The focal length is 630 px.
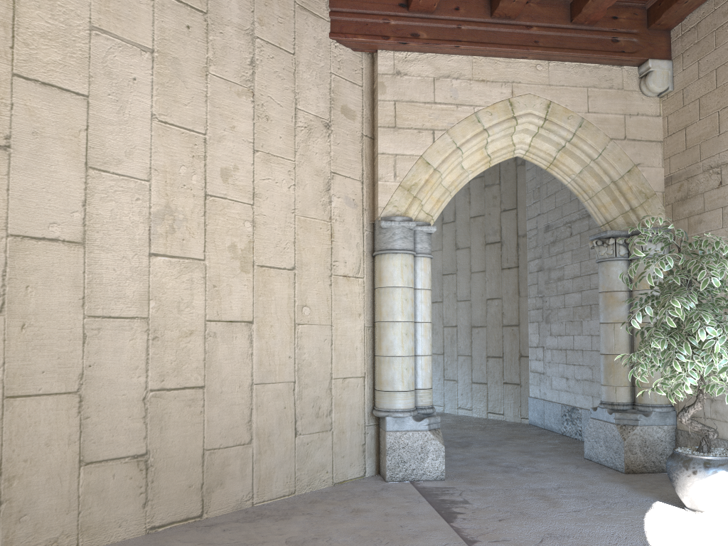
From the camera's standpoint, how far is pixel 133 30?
3.09m

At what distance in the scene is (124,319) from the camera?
2.99 metres

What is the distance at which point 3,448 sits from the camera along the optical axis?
256 centimetres

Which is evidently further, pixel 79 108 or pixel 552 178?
pixel 552 178

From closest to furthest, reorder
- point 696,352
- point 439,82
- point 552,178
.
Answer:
point 696,352 < point 439,82 < point 552,178

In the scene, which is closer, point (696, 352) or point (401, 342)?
point (696, 352)

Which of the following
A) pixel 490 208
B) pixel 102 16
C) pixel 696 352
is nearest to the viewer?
pixel 102 16

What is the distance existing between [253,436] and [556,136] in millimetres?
2999

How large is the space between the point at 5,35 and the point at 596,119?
3725 millimetres

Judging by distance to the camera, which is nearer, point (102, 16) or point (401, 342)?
point (102, 16)

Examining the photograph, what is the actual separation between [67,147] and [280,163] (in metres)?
1.29

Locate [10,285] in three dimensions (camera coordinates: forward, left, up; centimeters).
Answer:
(261, 146, 7)

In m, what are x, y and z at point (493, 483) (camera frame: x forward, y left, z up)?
(4.08, -0.84, -1.18)

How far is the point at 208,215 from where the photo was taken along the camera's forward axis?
338 centimetres

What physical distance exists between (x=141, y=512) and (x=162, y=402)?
53cm

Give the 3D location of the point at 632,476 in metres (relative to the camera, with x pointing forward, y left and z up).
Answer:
(4.29, -1.83, -1.19)

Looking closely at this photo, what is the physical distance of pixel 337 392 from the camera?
4.10 m

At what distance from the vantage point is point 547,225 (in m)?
6.57

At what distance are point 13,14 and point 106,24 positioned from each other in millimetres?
426

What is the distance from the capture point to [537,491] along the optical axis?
12.7 feet

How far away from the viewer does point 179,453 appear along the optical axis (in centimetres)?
319

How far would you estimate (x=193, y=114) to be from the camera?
3333 mm

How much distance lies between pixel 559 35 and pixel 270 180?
92.8 inches
